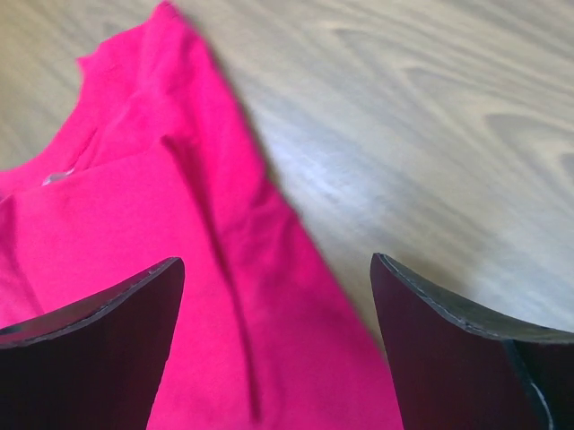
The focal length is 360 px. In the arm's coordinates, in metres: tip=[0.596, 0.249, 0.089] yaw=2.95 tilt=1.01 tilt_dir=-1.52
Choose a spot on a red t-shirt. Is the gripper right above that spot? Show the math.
Red t-shirt: pixel (150, 175)
Where the gripper would land: (306, 260)
Gap right in the image: about -0.098 m
Gap up in the image: about 0.051 m
Image right, in the arm's axes = (cos(yaw), sin(yaw)) = (cos(2.95), sin(2.95)) = (-0.982, 0.190)
Image up, in the arm's axes = (-sin(yaw), cos(yaw)) = (-0.190, -0.982)
Move = gap right * image right + gap up * image up = -0.098 * (-0.982, 0.190) + 0.051 * (-0.190, -0.982) = (0.087, -0.069) m
New position = tip + move = (0.596, 0.249) + (0.087, -0.069) = (0.683, 0.180) m
Distance to move = sqrt(0.087^2 + (-0.069)^2) = 0.111 m
Lined up (within 0.02 m)? 0.111 >= 0.02, so no
